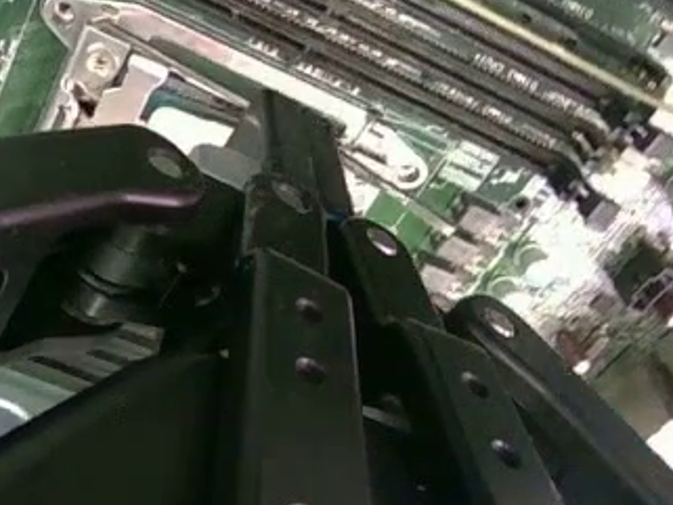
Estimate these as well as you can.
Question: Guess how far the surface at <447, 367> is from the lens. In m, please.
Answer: Roughly 0.101 m.

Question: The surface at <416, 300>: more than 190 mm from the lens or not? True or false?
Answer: false

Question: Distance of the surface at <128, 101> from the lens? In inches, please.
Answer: I'd estimate 7.5 in.

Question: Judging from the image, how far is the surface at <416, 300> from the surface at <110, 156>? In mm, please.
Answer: approx 48 mm

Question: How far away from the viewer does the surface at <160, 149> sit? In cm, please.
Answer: Roughly 11.5 cm from the viewpoint.

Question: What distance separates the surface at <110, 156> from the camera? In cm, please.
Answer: The depth is 10.6 cm.

